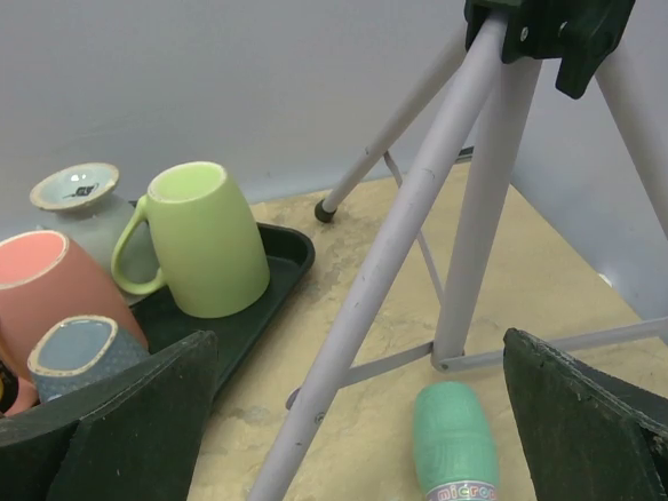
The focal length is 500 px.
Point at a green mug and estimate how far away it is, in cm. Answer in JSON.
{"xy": [192, 206], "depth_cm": 34.2}
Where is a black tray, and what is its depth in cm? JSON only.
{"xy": [168, 325], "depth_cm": 39.4}
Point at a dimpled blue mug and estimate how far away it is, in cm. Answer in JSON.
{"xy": [84, 351], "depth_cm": 25.9}
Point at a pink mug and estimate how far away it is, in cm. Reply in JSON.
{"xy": [40, 283], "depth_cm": 28.6}
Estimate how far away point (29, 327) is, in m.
0.286
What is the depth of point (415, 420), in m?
0.281
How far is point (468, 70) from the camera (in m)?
0.167
